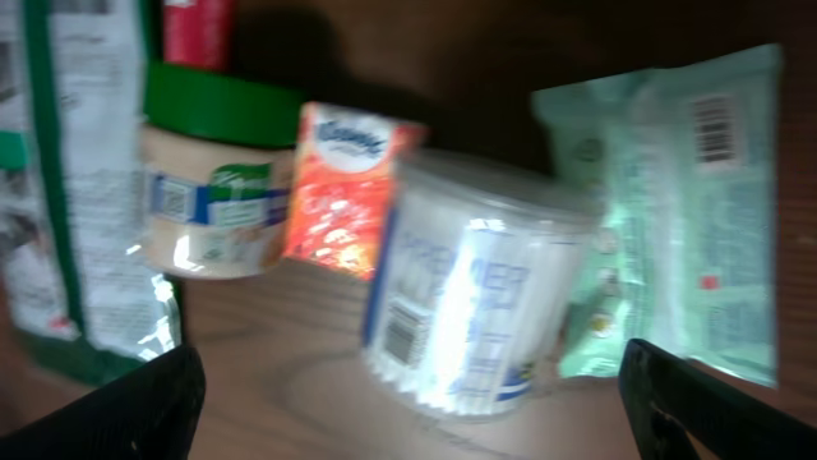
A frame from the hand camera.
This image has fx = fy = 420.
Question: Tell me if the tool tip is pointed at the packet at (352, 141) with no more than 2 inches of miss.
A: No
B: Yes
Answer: B

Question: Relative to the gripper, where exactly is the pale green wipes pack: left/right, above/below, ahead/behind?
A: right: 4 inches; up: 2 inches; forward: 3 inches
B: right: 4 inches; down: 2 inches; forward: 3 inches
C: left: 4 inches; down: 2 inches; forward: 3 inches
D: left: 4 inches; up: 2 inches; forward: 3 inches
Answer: A

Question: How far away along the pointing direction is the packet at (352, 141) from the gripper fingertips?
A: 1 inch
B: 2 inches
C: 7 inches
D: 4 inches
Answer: D

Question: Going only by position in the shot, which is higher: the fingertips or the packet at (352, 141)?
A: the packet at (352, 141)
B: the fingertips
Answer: A

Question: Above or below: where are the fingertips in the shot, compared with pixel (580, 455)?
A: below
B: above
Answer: B

